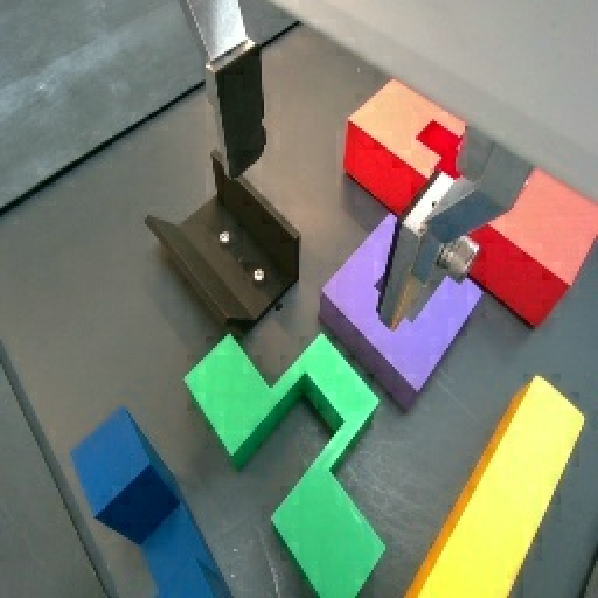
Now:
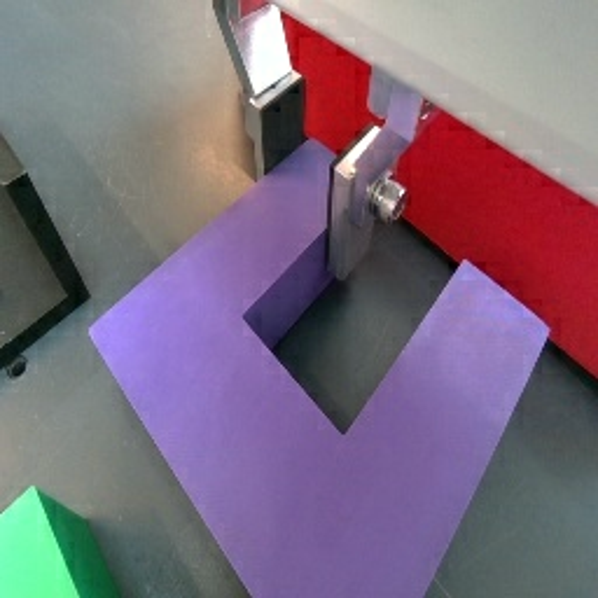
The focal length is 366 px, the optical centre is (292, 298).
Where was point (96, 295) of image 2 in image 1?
[301, 278]
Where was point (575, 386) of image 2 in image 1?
[503, 312]
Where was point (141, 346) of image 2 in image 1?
[339, 294]
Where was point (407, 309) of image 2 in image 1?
[432, 282]
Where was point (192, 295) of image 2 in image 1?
[352, 276]
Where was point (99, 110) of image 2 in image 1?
[276, 189]
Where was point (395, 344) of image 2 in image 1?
[427, 296]
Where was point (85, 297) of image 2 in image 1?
[297, 279]
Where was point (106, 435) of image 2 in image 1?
[319, 330]
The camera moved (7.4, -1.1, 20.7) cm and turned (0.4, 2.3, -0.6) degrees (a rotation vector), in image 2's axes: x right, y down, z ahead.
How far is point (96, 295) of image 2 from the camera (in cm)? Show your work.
Same point in image 1: (301, 278)
Lens distortion: small
With the camera's turn undone = (301, 278) rotated by (-0.4, -2.3, 0.6) degrees = (287, 281)
Disparity in x = 287 - 96 = 191 px
Pixels from centre = 287 - 292 = -5 px
Depth = (focal length * move right - pixels from centre * move ahead) / disparity = (366 * 7.4 - (-5) * 20.7) / 191 = (2708.4 - (-103.5)) / 191 = 2811.9 / 191 = 14.7 cm
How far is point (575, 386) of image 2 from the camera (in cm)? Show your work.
Same point in image 1: (503, 312)
Lens distortion: small, but non-square pixels can throw off triangulation
Depth ~ 13.9 cm
